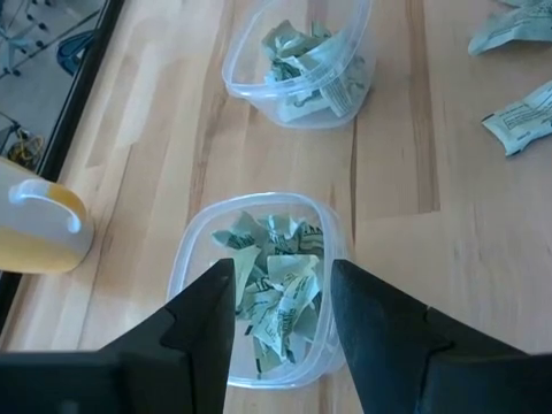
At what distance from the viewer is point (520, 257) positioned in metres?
0.160

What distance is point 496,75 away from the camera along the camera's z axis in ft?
0.647

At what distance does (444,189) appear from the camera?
0.186 meters

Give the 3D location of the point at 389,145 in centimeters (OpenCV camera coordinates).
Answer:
(6.2, -3.4, 21.0)

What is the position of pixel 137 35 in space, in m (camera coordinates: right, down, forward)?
(-0.178, -0.221, 0.468)

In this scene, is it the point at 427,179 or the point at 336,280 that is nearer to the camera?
the point at 336,280

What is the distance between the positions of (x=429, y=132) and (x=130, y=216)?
243 millimetres

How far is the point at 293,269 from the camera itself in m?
0.150

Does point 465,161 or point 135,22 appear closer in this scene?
point 465,161

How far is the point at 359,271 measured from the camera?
0.099 m

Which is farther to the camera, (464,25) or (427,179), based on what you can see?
(464,25)

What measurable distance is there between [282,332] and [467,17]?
208 millimetres

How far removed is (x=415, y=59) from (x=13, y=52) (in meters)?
4.682

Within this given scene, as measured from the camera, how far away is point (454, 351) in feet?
0.196

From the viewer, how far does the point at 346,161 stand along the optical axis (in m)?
0.220

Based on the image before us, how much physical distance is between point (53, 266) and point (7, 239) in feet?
0.172

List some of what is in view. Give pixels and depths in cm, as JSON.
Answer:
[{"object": "orange cup", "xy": [6, 219], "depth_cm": 26.0}]

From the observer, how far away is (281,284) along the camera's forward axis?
149 mm
